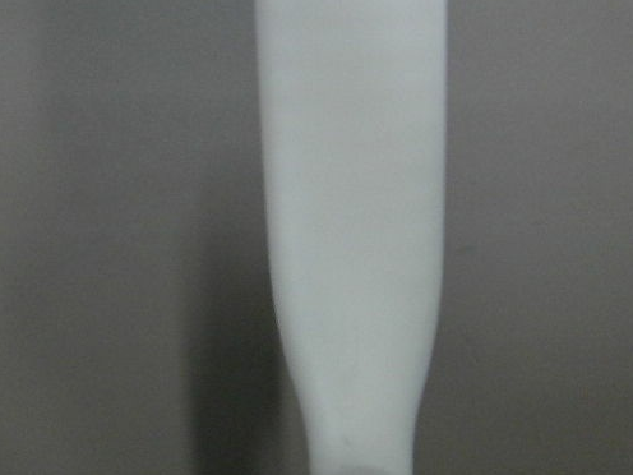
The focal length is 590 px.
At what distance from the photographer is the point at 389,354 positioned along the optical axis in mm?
124

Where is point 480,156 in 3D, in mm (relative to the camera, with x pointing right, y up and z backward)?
(101, 50, -364)

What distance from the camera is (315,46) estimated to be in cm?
11.3

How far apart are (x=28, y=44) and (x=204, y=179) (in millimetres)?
129

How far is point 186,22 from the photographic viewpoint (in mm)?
342

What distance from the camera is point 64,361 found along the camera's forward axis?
1.184 ft

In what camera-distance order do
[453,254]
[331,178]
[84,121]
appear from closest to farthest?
[331,178]
[84,121]
[453,254]

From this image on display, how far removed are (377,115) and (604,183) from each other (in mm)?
308

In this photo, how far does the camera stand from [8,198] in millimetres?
347

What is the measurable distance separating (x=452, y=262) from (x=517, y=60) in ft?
0.426

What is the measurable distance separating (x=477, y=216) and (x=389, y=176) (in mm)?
266

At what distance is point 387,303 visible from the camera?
0.398 ft

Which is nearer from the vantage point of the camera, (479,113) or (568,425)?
(479,113)

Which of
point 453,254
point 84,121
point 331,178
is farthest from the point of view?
point 453,254

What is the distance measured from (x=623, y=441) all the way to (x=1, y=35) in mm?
461

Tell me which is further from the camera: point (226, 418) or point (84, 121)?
point (226, 418)

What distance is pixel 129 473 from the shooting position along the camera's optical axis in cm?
37.2

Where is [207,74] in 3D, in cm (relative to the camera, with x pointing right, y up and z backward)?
(-6.5, 9.7, -34.7)

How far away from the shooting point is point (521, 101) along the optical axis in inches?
14.25

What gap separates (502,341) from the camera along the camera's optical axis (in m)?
0.379

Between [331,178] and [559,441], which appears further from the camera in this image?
[559,441]

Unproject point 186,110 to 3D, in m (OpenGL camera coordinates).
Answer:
(-0.078, 0.076, -0.349)

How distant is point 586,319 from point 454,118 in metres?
0.154
